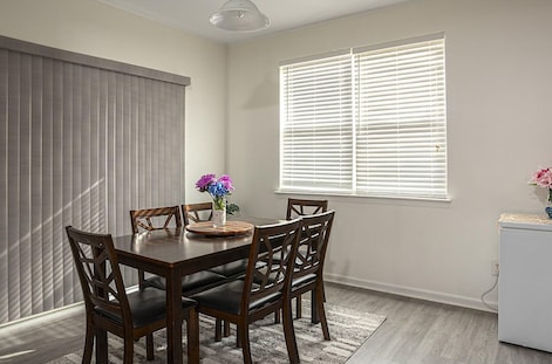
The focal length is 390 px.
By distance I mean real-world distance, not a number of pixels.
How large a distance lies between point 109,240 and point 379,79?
2989mm

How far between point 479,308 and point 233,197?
2.86 metres

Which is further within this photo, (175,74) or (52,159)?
(175,74)

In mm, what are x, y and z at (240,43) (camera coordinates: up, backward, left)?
(1695, -4768, 432)

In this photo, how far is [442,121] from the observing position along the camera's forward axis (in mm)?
3508

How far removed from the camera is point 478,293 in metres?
3.36

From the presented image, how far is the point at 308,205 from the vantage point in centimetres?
348

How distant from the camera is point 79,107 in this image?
3340 millimetres

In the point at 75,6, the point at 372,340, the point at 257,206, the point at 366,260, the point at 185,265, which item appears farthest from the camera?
the point at 257,206

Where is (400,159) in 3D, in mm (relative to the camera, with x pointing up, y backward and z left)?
(214, -3740, -1182)

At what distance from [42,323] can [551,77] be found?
438 centimetres

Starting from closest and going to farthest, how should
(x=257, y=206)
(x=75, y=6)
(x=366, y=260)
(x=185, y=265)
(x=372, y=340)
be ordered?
(x=185, y=265)
(x=372, y=340)
(x=75, y=6)
(x=366, y=260)
(x=257, y=206)

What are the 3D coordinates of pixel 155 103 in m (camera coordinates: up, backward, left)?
(0.80, -3.97, 1.23)

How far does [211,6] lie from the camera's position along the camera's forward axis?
12.1 ft

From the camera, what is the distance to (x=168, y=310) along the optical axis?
188cm

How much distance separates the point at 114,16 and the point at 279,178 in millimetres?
2349

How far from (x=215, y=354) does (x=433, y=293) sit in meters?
2.08

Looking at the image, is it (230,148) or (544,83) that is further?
(230,148)

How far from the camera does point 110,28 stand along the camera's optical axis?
11.8 feet

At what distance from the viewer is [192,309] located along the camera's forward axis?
7.08ft

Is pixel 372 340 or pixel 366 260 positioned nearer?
pixel 372 340

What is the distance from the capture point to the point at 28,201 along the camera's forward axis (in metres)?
3.04

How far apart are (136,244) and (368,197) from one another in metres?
2.35
